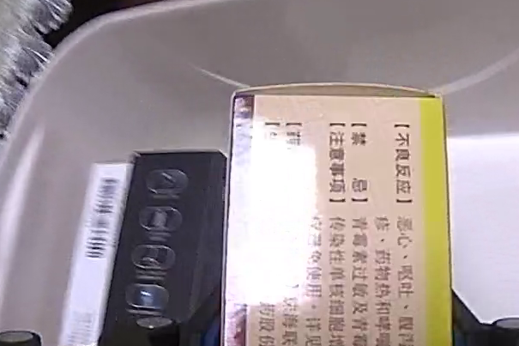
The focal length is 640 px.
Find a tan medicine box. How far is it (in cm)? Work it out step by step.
Pixel: (336, 276)
Edge pixels: (225, 277), (451, 277)
Size in the image = 451 - 225 = 226 px
True size ≈ 3.7 cm
Distance = focal length * true size / size in the image = 640 * 3.7 / 226 = 10.5 cm
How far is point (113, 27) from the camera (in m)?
0.26
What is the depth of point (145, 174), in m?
0.25
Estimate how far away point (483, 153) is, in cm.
28.2
